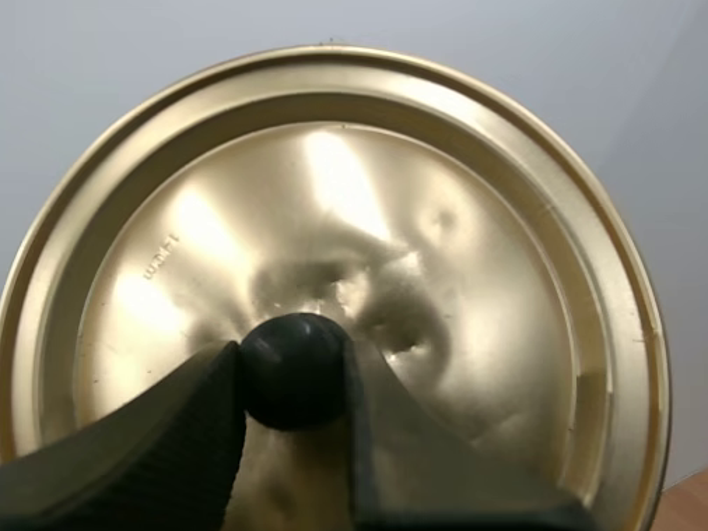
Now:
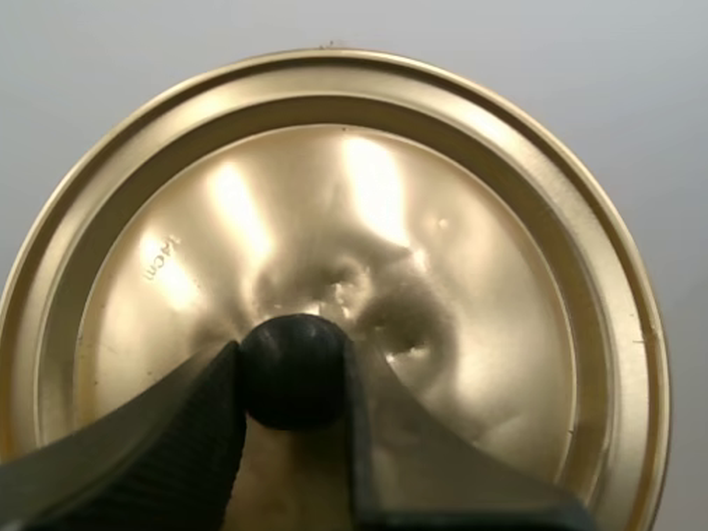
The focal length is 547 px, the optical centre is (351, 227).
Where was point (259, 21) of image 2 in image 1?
[112, 26]
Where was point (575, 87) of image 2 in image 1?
[437, 30]
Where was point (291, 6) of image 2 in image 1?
[141, 4]
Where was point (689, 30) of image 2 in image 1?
out of view
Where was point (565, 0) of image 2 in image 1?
out of view
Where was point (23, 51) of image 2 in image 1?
out of view
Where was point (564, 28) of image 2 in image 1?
out of view
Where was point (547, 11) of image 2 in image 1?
out of view
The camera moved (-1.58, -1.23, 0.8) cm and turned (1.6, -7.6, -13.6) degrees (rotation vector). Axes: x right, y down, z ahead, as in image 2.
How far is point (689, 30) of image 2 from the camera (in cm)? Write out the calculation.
Same point in image 1: out of view, so can't triangulate
Depth ≈ 47.8 cm
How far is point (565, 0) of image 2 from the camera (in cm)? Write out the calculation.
Same point in image 1: out of view, so can't triangulate
Depth ≈ 47.1 cm
